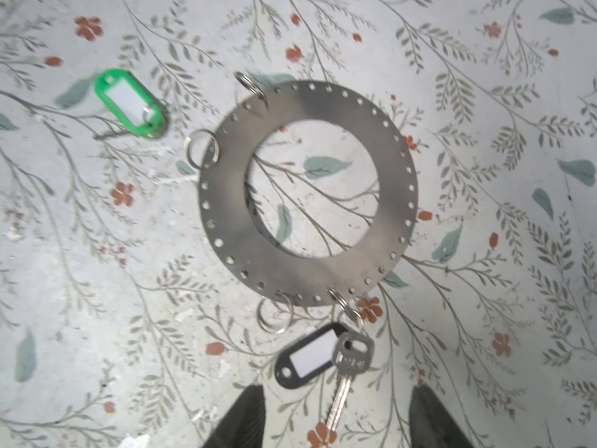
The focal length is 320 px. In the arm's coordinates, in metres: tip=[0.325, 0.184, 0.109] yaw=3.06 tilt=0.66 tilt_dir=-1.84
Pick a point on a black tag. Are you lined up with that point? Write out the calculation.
Black tag: pixel (307, 355)
Where the gripper would land if lowered straight down: (311, 343)
Gap right in the picture ~ -0.002 m
Gap up in the picture ~ -0.007 m
Picture right, in the arm's axes = (cos(yaw), sin(yaw)) = (cos(3.06), sin(3.06)) = (-0.997, 0.082)
Picture up, in the arm's axes = (-sin(yaw), cos(yaw)) = (-0.082, -0.997)
Move = gap right * picture right + gap up * picture up = -0.002 * (-0.997, 0.082) + (-0.007) * (-0.082, -0.997) = (0.003, 0.007) m
Target = tip + move = (0.325, 0.184) + (0.003, 0.007) = (0.328, 0.191) m
Length of the move = sqrt(0.003**2 + 0.007**2) = 0.008 m
Lined up (within 0.02 m)? 0.008 < 0.02, so yes
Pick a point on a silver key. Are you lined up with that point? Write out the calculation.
Silver key: pixel (348, 368)
Where the gripper would land if lowered straight down: (311, 343)
Gap right in the picture ~ 0.023 m
Gap up in the picture ~ -0.014 m
Picture right, in the arm's axes = (cos(yaw), sin(yaw)) = (cos(3.06), sin(3.06)) = (-0.997, 0.082)
Picture up, in the arm's axes = (-sin(yaw), cos(yaw)) = (-0.082, -0.997)
Move = gap right * picture right + gap up * picture up = 0.023 * (-0.997, 0.082) + (-0.014) * (-0.082, -0.997) = (-0.022, 0.016) m
Target = tip + move = (0.325, 0.184) + (-0.022, 0.016) = (0.303, 0.200) m
Length of the move = sqrt((-0.022)**2 + 0.016**2) = 0.027 m
Lined up (within 0.02 m)? 0.027 >= 0.02, so no
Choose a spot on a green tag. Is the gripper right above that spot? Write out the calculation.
Green tag: pixel (128, 102)
Where the gripper would land if lowered straight down: (311, 343)
Gap right in the picture ~ -0.113 m
Gap up in the picture ~ 0.135 m
Picture right, in the arm's axes = (cos(yaw), sin(yaw)) = (cos(3.06), sin(3.06)) = (-0.997, 0.082)
Picture up, in the arm's axes = (-sin(yaw), cos(yaw)) = (-0.082, -0.997)
Move = gap right * picture right + gap up * picture up = -0.113 * (-0.997, 0.082) + 0.135 * (-0.082, -0.997) = (0.102, -0.144) m
Target = tip + move = (0.325, 0.184) + (0.102, -0.144) = (0.427, 0.040) m
Length of the move = sqrt(0.102**2 + (-0.144)**2) = 0.176 m
Lined up (within 0.02 m)? 0.176 >= 0.02, so no
